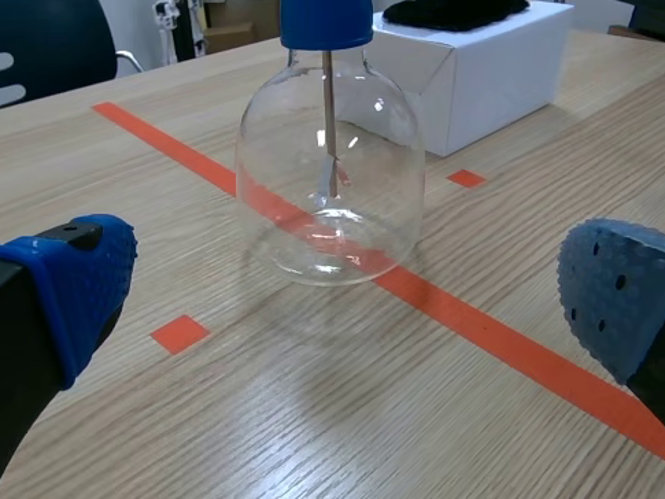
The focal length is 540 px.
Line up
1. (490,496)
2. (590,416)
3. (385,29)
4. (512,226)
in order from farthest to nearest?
(385,29)
(512,226)
(590,416)
(490,496)

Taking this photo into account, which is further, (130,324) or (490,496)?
(130,324)

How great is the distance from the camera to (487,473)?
199 mm

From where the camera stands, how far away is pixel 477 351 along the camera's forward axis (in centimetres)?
24.9

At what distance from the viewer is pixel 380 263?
0.26m

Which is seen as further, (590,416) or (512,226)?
(512,226)

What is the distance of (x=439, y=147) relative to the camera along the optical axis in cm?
40.1

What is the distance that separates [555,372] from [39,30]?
0.87 metres

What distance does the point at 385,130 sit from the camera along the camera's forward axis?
242mm

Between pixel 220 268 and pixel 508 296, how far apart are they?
6.05 inches

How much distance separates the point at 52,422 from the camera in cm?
21.5

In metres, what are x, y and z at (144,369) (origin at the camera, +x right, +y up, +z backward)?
(-0.085, -0.055, -0.240)

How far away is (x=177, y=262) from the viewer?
1.002ft

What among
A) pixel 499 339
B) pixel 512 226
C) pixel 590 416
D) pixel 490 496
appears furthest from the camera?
pixel 512 226

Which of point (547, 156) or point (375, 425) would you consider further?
point (547, 156)

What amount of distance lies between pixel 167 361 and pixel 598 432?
181 millimetres

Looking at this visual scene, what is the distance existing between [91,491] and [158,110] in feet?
1.27

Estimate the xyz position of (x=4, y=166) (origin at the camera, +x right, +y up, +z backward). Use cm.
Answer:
(-26.2, 6.6, -41.0)

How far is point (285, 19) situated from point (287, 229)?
0.09 m

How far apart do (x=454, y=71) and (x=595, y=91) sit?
8.84 inches

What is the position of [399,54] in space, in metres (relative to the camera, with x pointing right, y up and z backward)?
(0.047, 0.138, -0.383)

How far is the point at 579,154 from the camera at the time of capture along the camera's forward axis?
0.41 meters

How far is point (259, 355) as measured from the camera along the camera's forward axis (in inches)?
9.70
